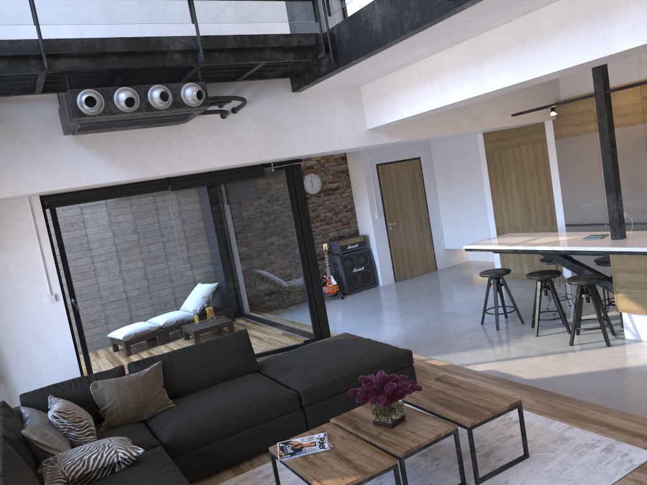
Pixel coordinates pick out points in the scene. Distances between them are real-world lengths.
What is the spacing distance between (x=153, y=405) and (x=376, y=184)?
666 centimetres

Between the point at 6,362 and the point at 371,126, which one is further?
the point at 371,126

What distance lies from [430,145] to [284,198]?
5072 millimetres

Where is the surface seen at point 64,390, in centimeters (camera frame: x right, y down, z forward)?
(-177, 96, 384)

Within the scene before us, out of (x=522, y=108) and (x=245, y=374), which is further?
(x=522, y=108)

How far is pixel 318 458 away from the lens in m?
2.88

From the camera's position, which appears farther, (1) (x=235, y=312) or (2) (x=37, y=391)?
(1) (x=235, y=312)

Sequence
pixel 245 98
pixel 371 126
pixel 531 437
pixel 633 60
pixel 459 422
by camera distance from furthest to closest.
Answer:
pixel 633 60 → pixel 371 126 → pixel 245 98 → pixel 531 437 → pixel 459 422

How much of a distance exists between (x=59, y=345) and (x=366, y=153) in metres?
6.22

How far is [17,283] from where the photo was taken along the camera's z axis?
468 centimetres

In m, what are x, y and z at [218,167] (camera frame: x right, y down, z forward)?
(-0.96, -0.77, 5.12)

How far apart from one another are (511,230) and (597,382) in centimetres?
421

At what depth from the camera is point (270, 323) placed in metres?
6.18

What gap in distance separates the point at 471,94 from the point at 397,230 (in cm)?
550

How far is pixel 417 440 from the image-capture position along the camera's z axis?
9.45ft

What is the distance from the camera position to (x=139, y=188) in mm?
5225

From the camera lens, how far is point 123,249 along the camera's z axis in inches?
227

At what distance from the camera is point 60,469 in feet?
9.74

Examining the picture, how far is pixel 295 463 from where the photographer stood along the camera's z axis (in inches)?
113

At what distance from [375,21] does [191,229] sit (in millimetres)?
2888

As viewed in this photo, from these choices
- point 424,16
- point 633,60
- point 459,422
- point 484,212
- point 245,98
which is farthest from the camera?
point 484,212

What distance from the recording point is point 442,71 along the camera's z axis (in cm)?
481

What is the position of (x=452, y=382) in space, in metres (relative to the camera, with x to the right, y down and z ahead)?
(0.82, 0.84, 3.56)
